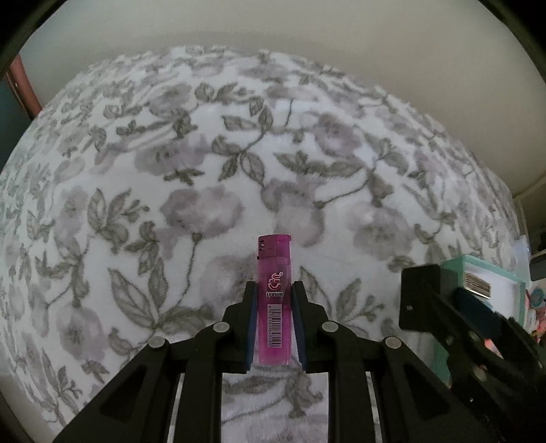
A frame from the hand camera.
**Compute the norm of the vector from the block at pixel column 423, row 296 to the translucent pink lighter at pixel column 273, row 300. No need to be exact. Spell it out.**
Four inches.

**What distance is the floral blanket at pixel column 238, row 170 from the camera at? No need to be exact. Spell it out.**
Seven inches.

**Which has the larger depth value, the spot at pixel column 241, row 102 or the translucent pink lighter at pixel column 273, row 300?**
The spot at pixel column 241, row 102.

**Measure the spot at pixel column 320, row 319 to the floral blanket at pixel column 238, row 170, straight line. No need to be exact. Spell it out.**
Five inches.

